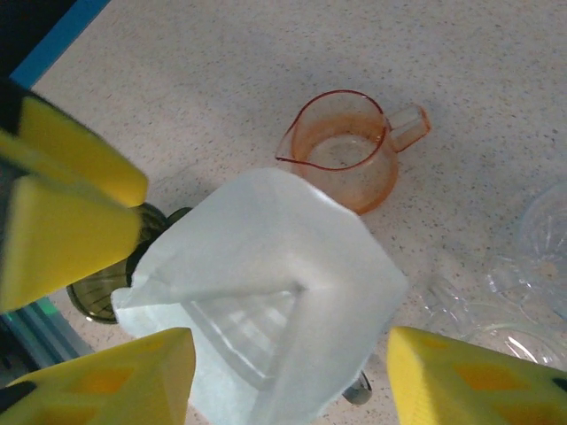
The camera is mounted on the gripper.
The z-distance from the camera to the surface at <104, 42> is 20 inches.
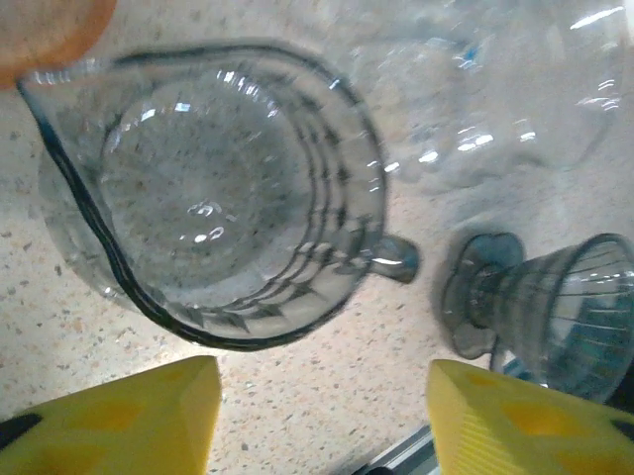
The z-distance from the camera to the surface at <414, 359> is 10 inches.
